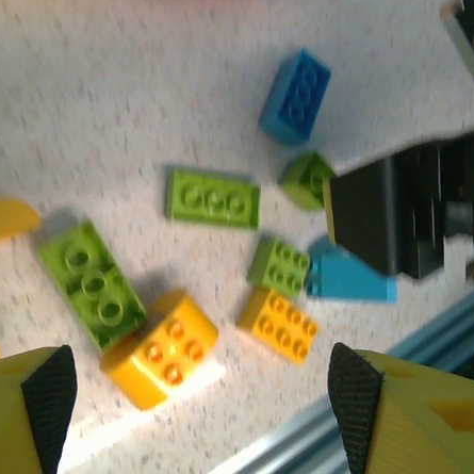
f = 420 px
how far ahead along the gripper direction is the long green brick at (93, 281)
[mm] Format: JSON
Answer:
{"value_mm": 112}
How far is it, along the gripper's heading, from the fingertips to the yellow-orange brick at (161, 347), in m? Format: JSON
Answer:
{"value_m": 0.089}
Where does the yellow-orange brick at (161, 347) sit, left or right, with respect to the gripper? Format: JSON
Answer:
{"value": "left"}
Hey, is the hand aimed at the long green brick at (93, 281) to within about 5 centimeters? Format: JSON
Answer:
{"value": false}
